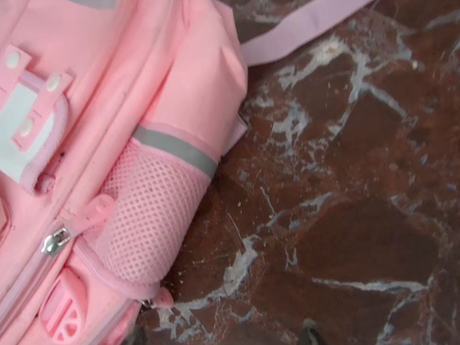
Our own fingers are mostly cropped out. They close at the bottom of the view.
**Question:** How much must you move, and which ways, to put your fingers on the pink backpack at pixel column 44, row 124, in m?
**Answer:** 0.103 meters to the left, 0.048 meters up, 0.090 meters forward.

**Question:** Alignment to the smooth grey reflective strip at pixel column 164, row 142, two components please: lateral and vertical. Give it in m.
**Answer:** 0.033 meters to the left, 0.040 meters up.

**Question:** Is the shiny metal zipper slider at pixel column 60, row 236 left or right of the gripper, and by how much, in m?
**Answer:** 0.092 meters to the left.

